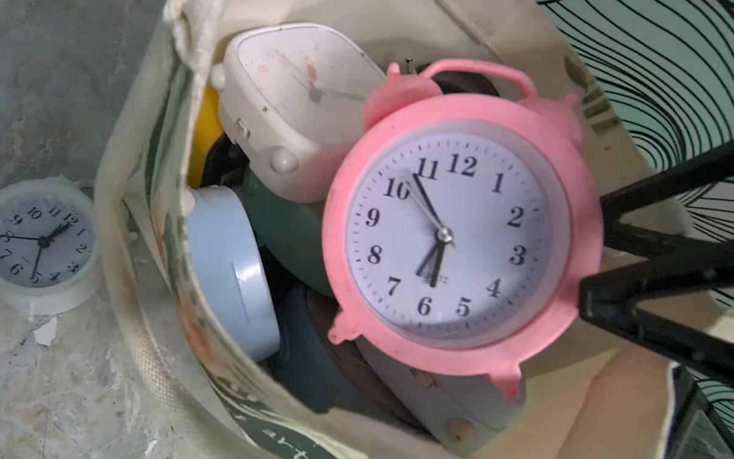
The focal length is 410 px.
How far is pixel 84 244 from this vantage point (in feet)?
0.87

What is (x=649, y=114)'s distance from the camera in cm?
56.1

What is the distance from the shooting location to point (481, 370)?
177 millimetres

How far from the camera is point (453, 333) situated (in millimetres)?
184

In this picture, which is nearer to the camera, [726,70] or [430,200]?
[430,200]

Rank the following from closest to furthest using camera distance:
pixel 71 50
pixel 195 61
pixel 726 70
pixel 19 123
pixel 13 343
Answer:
pixel 195 61 → pixel 13 343 → pixel 19 123 → pixel 71 50 → pixel 726 70

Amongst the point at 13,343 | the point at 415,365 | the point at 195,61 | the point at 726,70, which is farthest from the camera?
the point at 726,70

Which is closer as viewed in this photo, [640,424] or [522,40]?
[640,424]

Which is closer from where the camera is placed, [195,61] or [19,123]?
[195,61]

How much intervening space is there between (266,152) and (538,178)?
0.404 ft

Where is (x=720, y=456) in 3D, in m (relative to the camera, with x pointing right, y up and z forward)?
(0.429, -0.268, 0.600)

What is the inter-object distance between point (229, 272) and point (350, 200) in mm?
67

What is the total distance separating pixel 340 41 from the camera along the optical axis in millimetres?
251

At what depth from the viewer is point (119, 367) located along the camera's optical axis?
0.905ft

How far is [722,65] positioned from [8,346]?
2.295 ft

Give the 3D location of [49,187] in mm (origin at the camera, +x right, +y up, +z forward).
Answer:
(-231, 29, 259)

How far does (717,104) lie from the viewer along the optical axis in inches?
20.67

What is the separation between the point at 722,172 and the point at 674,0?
41.2 cm

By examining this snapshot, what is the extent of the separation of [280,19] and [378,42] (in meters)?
0.06

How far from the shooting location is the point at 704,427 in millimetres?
607

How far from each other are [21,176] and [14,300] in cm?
11.0

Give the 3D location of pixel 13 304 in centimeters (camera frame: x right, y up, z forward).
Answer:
(-24.3, -4.8, 23.6)

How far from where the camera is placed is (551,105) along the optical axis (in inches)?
7.70
